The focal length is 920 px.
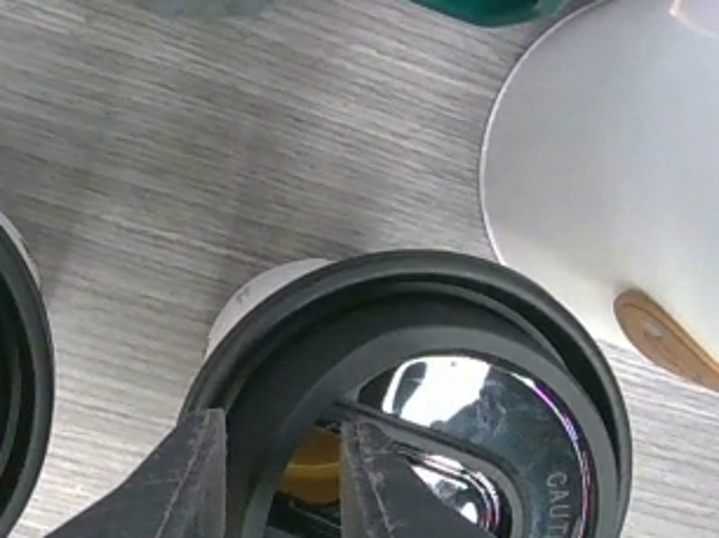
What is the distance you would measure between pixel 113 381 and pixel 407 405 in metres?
0.141

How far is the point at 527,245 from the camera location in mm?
261

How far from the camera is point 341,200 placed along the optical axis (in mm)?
273

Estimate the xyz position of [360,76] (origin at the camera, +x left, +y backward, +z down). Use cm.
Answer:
(0.0, -27.0, -5.5)

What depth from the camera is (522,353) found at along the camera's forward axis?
0.493ft

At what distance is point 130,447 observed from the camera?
0.875 feet

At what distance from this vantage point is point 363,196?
27.4 cm

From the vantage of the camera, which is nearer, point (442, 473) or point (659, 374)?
point (442, 473)

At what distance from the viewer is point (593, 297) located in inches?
9.30

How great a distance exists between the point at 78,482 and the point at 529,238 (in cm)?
14.8

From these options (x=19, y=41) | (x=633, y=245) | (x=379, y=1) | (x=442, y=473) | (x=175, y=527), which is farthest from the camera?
(x=379, y=1)

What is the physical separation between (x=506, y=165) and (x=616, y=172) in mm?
63

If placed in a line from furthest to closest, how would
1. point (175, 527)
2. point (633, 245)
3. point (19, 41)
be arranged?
point (19, 41), point (633, 245), point (175, 527)

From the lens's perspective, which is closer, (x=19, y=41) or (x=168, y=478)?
(x=168, y=478)

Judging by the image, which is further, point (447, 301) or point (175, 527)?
point (447, 301)

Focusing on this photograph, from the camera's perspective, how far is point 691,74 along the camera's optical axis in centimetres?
18.7

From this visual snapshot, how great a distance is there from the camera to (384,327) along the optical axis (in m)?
0.146

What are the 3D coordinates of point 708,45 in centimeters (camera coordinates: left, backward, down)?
(-6.7, -18.6, -4.3)

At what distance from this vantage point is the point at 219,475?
13.4 cm

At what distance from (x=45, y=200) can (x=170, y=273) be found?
40 millimetres

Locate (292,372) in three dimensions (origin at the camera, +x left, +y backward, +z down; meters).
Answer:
(0.011, -0.146, 0.017)

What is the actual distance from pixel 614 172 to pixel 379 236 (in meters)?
0.086

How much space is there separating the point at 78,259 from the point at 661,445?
19.5 cm
